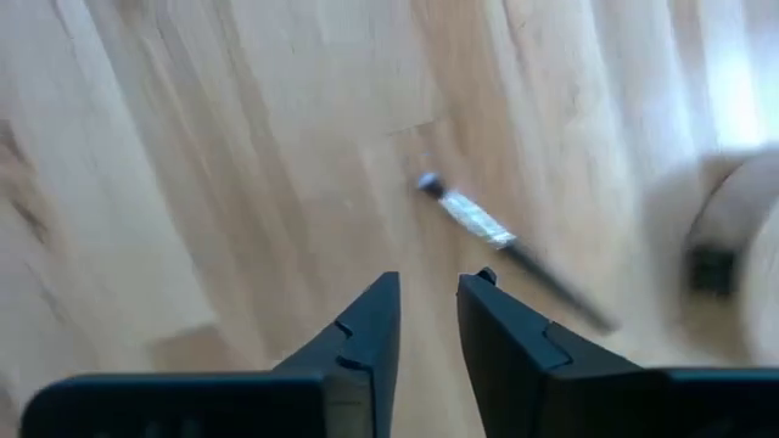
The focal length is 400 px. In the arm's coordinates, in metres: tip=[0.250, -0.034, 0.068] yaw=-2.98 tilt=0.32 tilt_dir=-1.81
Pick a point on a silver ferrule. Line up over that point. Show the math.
Silver ferrule: at (474, 222)
Spot straight below the gripper: (397, 248)
Error right in the picture ≈ 0.038 m
Error up in the picture ≈ 0.012 m
Picture right, in the arm's axes = (cos(yaw), sin(yaw)) = (cos(-2.98), sin(-2.98)) = (-0.987, -0.161)
Picture up, in the arm's axes = (-sin(yaw), cos(yaw)) = (0.161, -0.987)
Move = error right × picture right + error up × picture up = 0.038 × (-0.987, -0.161) + 0.012 × (0.161, -0.987) = (-0.036, -0.018) m
New position = tip + move = (0.250, -0.034) + (-0.036, -0.018) = (0.214, -0.052) m
Distance to move = √((-0.036)² + (-0.018)²) = 0.040 m
Lined up before moving (within 0.02 m)? 0.040 ≥ 0.02, so no
